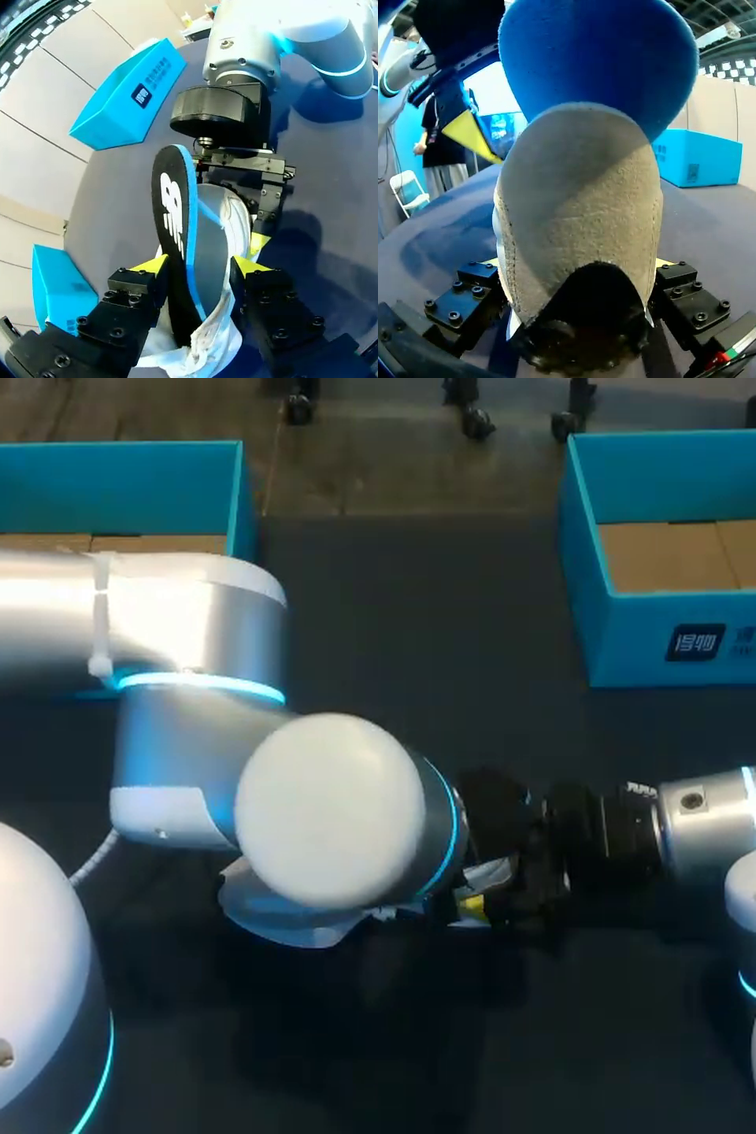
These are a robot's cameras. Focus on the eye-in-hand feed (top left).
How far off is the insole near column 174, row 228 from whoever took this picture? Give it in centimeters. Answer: 11 centimeters
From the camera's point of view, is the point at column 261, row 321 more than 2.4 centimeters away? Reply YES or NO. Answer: YES
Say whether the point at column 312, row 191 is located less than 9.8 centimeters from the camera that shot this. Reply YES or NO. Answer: NO
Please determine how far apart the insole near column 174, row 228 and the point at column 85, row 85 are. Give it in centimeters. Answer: 223 centimeters
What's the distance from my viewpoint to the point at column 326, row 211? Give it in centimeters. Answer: 16 centimeters
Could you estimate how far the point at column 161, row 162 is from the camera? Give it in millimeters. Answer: 120 millimeters
